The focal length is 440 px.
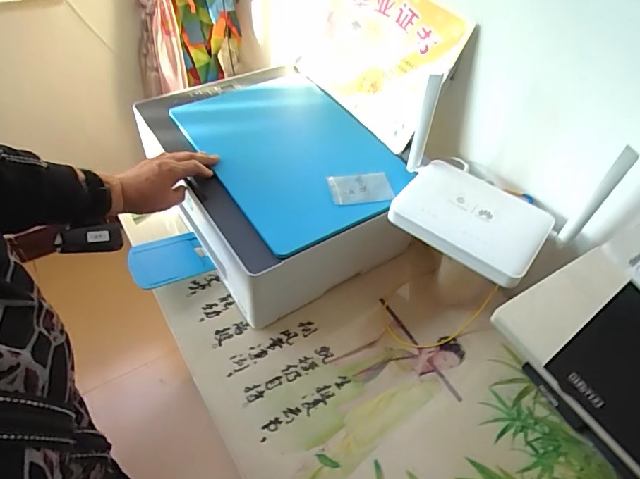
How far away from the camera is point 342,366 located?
63.9 cm

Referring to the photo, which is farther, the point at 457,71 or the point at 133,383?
the point at 133,383

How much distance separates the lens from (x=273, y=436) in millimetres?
572

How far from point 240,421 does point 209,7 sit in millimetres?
1051

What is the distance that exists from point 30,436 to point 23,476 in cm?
2.1

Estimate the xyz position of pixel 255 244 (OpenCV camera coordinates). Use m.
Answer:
(-0.085, 0.006, 0.579)

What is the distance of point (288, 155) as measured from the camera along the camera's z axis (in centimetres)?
72.0

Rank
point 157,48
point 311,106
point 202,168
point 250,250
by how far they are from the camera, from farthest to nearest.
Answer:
point 157,48, point 311,106, point 202,168, point 250,250

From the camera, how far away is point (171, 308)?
68.4cm

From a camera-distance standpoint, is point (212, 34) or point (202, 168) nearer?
point (202, 168)

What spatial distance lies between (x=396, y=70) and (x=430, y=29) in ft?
0.596

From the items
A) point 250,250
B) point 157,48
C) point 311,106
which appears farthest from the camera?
point 157,48

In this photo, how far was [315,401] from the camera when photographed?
1.985 feet

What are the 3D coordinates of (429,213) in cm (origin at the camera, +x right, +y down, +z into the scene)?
(14.5, -3.5, 58.8)

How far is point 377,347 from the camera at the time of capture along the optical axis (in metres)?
0.662

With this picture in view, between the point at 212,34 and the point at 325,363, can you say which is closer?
the point at 325,363

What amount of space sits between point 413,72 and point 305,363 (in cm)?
55.3

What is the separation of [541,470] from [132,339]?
1.172 metres

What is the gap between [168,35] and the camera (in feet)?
3.979

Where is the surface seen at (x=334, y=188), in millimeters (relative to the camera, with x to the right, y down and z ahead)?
(22, -75, 647)

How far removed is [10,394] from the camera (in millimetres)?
260

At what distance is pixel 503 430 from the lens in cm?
59.4

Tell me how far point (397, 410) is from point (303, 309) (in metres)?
0.206
